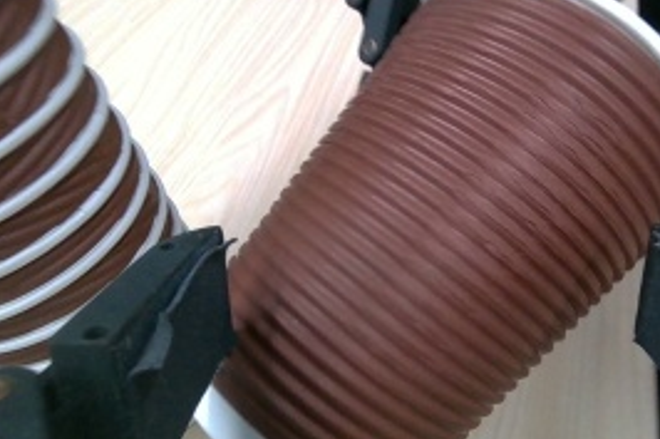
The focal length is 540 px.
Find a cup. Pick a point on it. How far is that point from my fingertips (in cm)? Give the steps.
Where the fingertips would meet: at (428, 256), depth: about 11.4 cm
Cup: at (450, 231), depth: about 10.6 cm
Forward = object depth - fingertip depth = 10.6 - 11.4 = -0.8 cm
Right of the fingertips: about 0.4 cm
Down from the fingertips: about -0.5 cm
Total distance = sqrt(forward^2 + right^2 + down^2) = sqrt((-0.8)^2 + 0.4^2 + (-0.5)^2) = 1.0 cm
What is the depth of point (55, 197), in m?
0.143
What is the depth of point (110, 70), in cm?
43.9
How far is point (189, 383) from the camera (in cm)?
8.1
